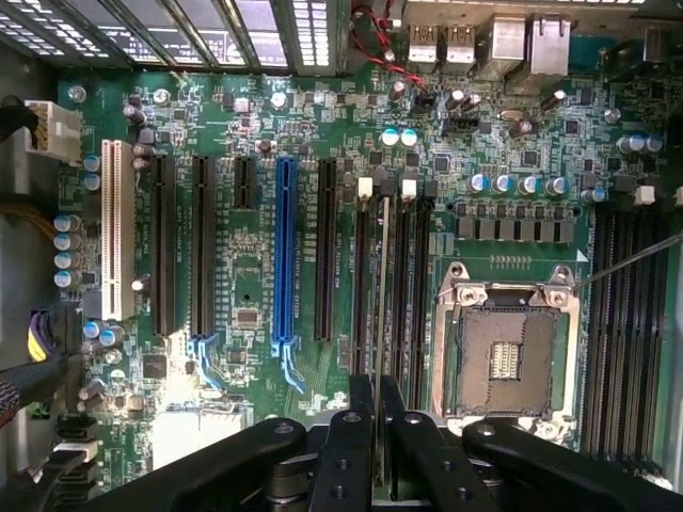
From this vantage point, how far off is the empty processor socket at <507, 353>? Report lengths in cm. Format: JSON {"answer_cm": 22}
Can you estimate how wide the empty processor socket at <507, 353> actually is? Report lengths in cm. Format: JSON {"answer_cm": 5}
